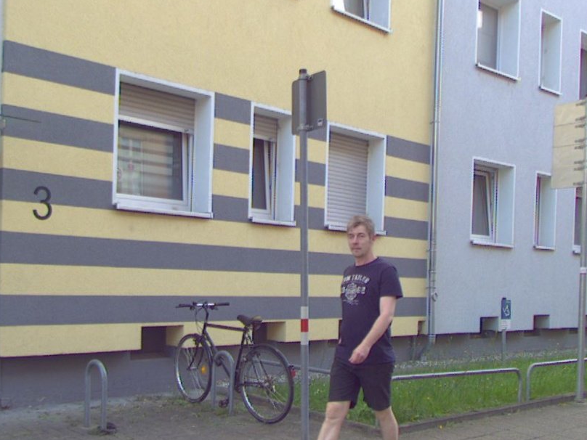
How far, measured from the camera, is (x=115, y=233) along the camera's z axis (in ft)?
23.6

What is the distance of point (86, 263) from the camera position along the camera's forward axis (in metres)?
6.95

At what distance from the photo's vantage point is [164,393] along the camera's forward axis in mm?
7340

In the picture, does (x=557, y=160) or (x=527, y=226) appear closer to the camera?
(x=557, y=160)

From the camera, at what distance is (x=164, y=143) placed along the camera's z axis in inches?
327

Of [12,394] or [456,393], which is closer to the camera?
[12,394]

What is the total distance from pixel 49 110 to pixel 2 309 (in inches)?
72.6

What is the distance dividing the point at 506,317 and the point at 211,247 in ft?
18.7

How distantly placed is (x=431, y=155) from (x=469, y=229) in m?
1.48

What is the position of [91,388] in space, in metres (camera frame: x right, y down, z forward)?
(-2.04, 1.64, 7.02)

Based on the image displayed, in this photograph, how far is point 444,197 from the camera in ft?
37.6

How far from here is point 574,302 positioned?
46.4 ft

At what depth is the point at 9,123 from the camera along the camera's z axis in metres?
6.42

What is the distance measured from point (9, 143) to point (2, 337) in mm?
1698

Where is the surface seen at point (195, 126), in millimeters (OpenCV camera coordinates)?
(-1141, -1023, 8305)

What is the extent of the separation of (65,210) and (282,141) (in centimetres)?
330

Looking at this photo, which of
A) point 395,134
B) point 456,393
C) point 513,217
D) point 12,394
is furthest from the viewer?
point 513,217

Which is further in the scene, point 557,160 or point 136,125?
point 557,160

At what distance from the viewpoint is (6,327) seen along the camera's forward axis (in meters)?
6.30

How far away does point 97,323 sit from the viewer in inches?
276

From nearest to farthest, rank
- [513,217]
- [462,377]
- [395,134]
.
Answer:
[462,377], [395,134], [513,217]

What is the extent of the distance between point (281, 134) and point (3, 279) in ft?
13.6

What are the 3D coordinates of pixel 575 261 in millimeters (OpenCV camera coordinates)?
(5243, 777, 14109)
